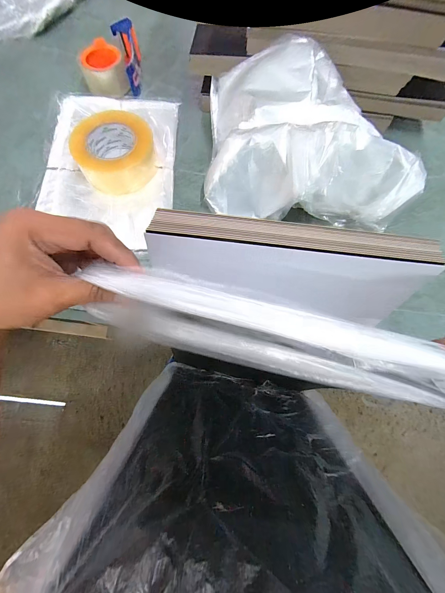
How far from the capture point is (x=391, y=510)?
0.226 meters

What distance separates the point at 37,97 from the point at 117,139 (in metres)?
0.239

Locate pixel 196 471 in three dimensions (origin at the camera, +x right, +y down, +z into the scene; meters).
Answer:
(-0.026, 0.178, 0.253)

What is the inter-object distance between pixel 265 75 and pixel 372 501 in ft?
1.823

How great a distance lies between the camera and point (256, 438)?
0.314 metres

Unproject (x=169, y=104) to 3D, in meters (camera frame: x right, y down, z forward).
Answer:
(-0.107, -0.387, 0.500)

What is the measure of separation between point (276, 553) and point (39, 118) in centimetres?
76.3

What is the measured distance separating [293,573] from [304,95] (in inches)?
20.58

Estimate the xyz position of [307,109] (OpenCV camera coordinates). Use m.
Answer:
(0.123, -0.273, 0.361)

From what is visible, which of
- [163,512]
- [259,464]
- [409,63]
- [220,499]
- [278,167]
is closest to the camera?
[163,512]

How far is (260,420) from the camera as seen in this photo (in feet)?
1.145

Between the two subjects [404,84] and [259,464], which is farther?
[404,84]

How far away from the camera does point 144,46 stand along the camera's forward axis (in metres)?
0.586

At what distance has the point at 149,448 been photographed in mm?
278

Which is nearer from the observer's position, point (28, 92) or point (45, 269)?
point (45, 269)

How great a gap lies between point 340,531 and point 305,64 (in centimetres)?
55.4

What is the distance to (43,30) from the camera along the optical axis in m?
0.584

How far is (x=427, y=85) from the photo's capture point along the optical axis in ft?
1.420

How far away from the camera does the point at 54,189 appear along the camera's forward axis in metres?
0.426

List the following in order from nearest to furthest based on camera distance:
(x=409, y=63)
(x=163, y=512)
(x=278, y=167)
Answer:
1. (x=163, y=512)
2. (x=278, y=167)
3. (x=409, y=63)

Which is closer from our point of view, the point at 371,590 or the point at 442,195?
the point at 371,590

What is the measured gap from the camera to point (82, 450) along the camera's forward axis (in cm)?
31.7

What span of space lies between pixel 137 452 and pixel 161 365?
191mm
